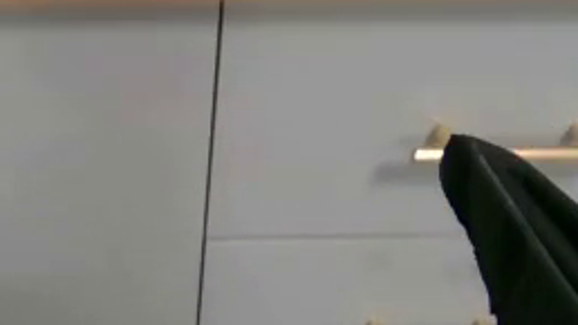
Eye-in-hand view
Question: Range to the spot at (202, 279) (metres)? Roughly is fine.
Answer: about 0.58 metres

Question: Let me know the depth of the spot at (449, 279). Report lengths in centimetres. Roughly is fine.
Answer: about 63 centimetres

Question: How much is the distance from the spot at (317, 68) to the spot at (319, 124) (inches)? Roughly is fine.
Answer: about 2 inches

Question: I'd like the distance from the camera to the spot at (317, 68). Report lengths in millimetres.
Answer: about 453 millimetres

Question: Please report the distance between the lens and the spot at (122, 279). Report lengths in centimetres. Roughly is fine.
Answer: about 57 centimetres

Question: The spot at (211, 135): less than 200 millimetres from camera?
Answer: no

